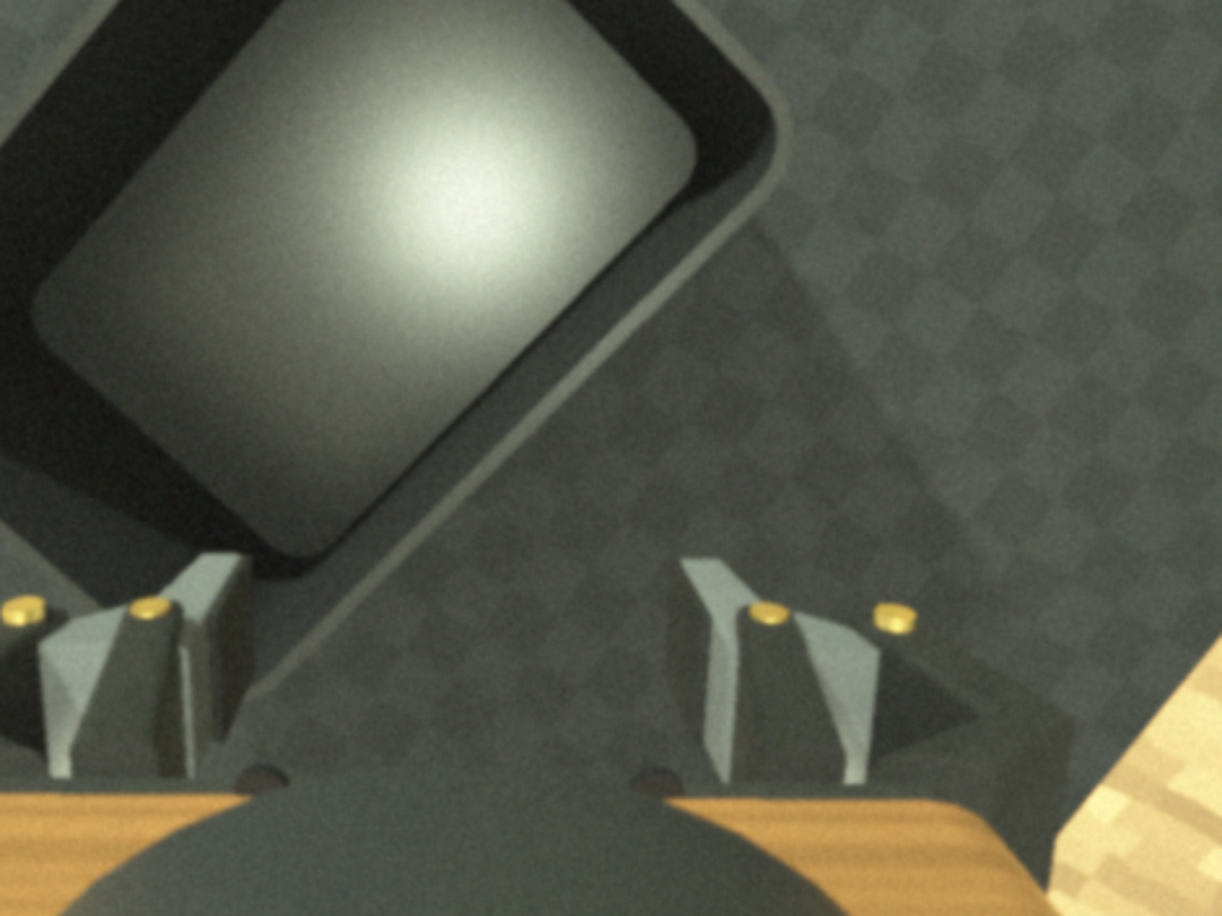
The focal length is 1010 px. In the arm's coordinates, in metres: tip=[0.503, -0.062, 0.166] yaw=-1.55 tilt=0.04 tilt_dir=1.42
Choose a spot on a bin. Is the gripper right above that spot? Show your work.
Bin: at (312, 214)
Going straight down, the gripper lands at: (481, 419)
Offset right in the picture ≈ -0.045 m
Offset up in the picture ≈ 0.055 m
Picture right, in the arm's axes = (cos(yaw), sin(yaw)) = (cos(-1.55), sin(-1.55)) = (0.021, -1.000)
Picture up, in the arm's axes = (-sin(yaw), cos(yaw)) = (1.000, 0.021)
Move = offset right × picture right + offset up × picture up = -0.045 × (0.021, -1.000) + 0.055 × (1.000, 0.021) = (0.054, 0.046) m
Goal = tip + move = (0.503, -0.062) + (0.054, 0.046) = (0.557, -0.016) m
Length of the move = √(0.054² + 0.046²) = 0.071 m
Lined up (within 0.02 m)? 0.071 ≥ 0.02, so no
